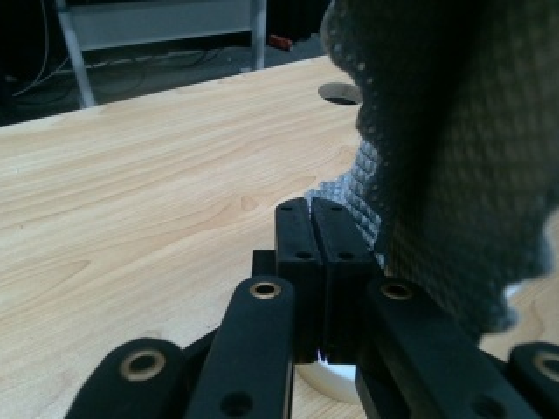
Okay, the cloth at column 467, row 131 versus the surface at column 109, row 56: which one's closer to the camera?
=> The cloth at column 467, row 131 is the nearer one.
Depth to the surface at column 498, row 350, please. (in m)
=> Close to 0.195 m.
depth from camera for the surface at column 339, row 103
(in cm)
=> The camera is 37.4 cm from the surface at column 339, row 103.
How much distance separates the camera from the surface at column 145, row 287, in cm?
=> 20.5 cm or so.
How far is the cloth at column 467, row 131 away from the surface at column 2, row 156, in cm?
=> Looks like 31.7 cm.
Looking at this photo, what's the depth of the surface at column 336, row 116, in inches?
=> It's about 14.0 in away.
